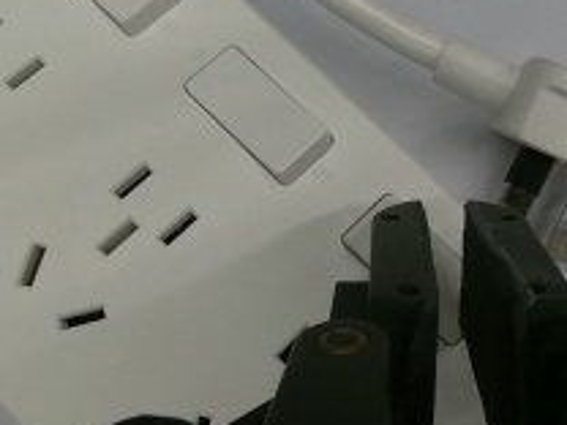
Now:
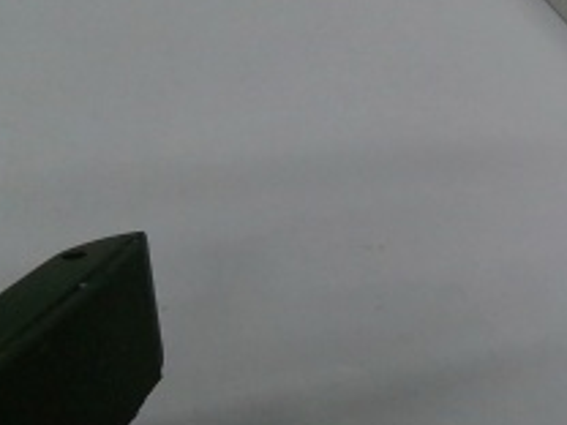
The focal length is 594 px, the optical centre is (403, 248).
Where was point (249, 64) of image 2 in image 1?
out of view
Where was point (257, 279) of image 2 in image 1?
out of view
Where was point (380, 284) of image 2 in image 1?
out of view
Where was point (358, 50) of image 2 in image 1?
out of view
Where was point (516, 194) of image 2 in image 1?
out of view
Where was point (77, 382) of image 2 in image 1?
on the gripper
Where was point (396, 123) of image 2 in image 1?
out of view
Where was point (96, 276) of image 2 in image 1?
on the gripper
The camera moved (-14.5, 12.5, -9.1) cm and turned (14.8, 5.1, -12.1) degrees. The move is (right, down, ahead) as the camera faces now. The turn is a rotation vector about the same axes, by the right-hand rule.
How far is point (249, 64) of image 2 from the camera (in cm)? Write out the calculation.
Same point in image 1: out of view, so can't triangulate
Depth: about 16.0 cm
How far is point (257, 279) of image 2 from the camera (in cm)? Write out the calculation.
Same point in image 1: out of view, so can't triangulate
Depth: about 13.6 cm
